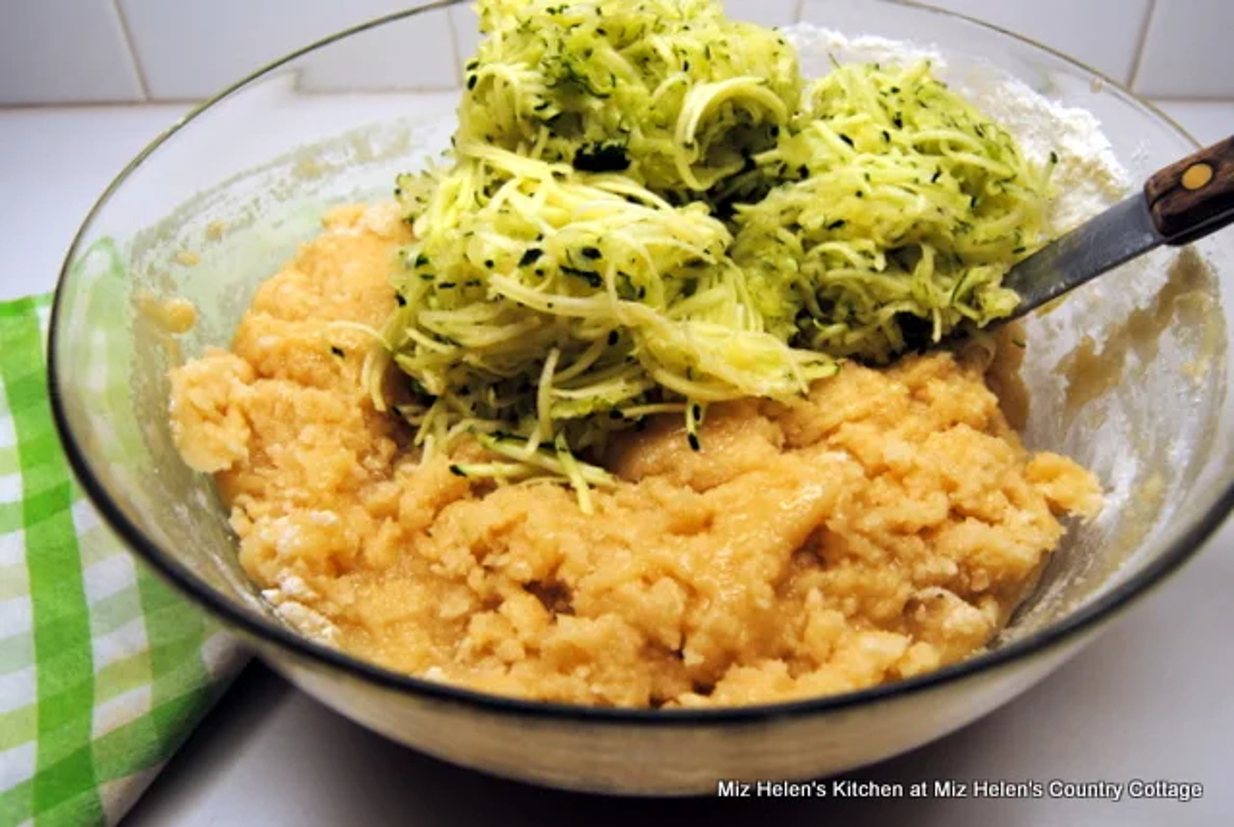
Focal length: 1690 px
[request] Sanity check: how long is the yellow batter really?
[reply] 19.0 centimetres.
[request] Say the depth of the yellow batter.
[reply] 36.2 centimetres.
